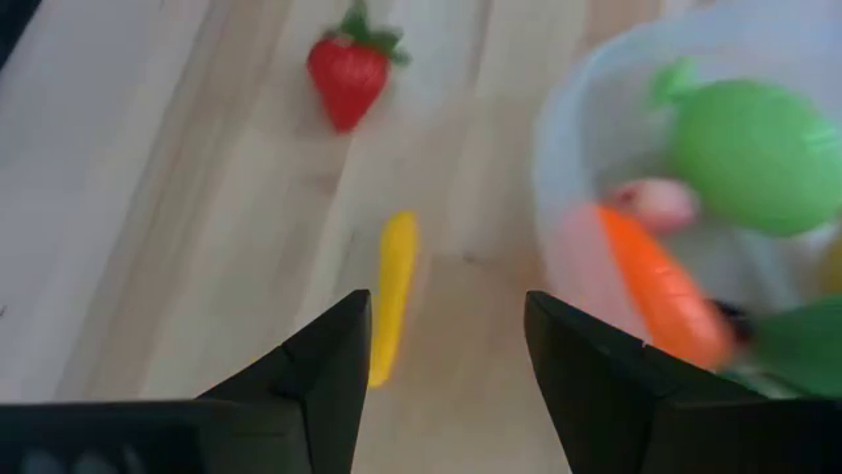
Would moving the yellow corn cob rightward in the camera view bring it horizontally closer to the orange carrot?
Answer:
Yes
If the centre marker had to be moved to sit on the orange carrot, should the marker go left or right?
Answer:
Right
